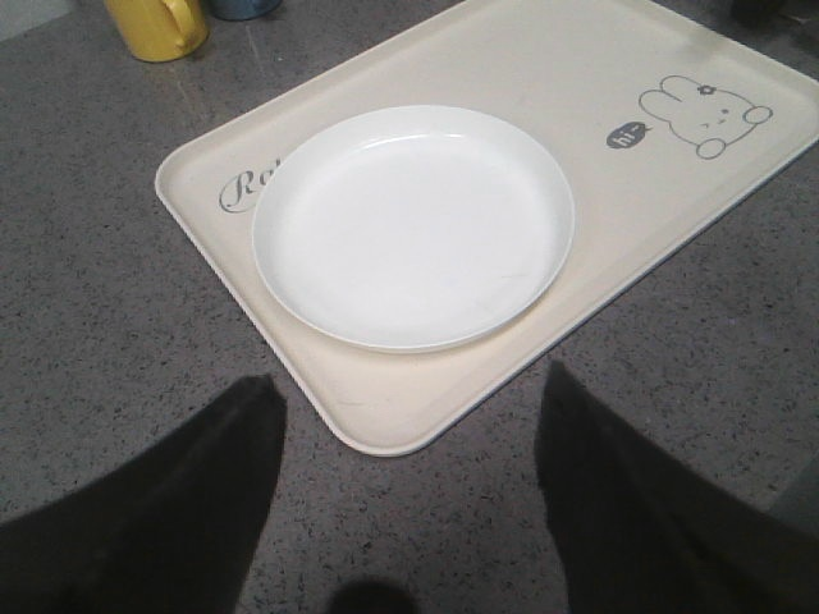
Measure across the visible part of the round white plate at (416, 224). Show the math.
True span ≈ 18.2 cm
Edges: (254, 228), (572, 228)
Apparent span = 572 − 254 = 318 px
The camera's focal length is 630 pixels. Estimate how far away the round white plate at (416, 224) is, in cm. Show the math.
Distance from the camera = focal length × true span / apparent span = 630 × 18.2 / 318 = 36.1 cm
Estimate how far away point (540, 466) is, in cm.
11.8
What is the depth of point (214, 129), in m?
0.455
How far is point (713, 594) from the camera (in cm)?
6.5
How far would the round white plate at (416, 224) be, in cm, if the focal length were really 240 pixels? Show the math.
Distance from the camera = focal length × true span / apparent span = 240 × 18.2 / 318 = 13.7 cm
